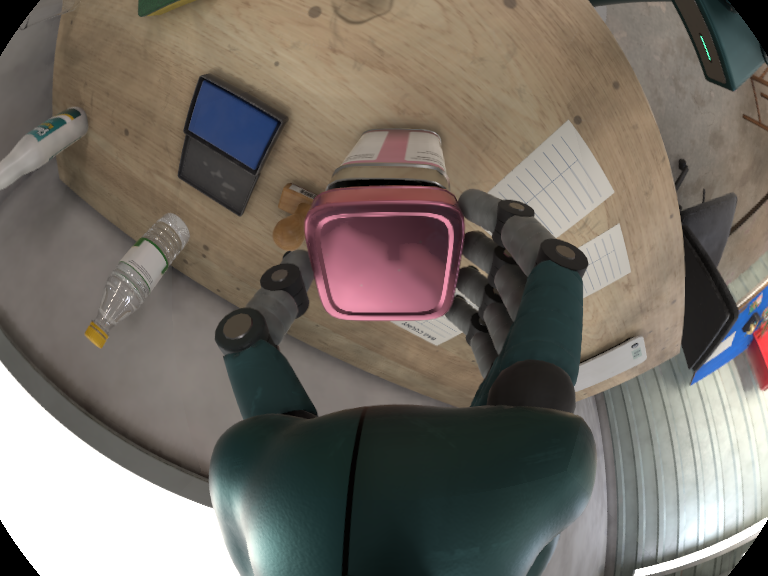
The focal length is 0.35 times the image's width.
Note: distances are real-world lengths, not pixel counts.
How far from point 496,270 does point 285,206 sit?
0.234 metres

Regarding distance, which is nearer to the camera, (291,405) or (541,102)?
(291,405)

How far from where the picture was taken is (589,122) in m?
0.166

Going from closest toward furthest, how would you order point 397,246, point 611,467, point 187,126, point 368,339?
point 397,246 → point 187,126 → point 368,339 → point 611,467

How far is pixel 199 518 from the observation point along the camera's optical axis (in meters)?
0.228

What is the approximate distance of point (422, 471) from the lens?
27mm

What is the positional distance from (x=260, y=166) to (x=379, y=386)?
51.0cm

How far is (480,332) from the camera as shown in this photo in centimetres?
13.9

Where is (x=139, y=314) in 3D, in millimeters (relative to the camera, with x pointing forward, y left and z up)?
(327, 418, -45)

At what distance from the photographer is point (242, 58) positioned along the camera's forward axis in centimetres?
16.2

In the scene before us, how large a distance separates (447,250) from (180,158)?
0.325m

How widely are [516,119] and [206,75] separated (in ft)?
0.962

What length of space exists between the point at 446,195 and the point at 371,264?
0.050 m

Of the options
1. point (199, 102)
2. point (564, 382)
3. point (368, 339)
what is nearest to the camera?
point (564, 382)

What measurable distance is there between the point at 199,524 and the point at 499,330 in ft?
1.566

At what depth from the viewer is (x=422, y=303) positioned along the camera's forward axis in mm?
151

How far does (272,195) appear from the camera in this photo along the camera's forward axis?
279mm

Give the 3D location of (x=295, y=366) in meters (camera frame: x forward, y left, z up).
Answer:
(0.488, 0.171, -0.152)

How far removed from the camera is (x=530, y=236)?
8.3cm

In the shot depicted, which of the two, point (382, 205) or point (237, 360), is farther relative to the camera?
point (382, 205)

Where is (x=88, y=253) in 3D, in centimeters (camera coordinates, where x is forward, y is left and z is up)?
(28.1, 54.9, 6.4)

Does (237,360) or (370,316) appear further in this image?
(370,316)

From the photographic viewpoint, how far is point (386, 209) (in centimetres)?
11.3
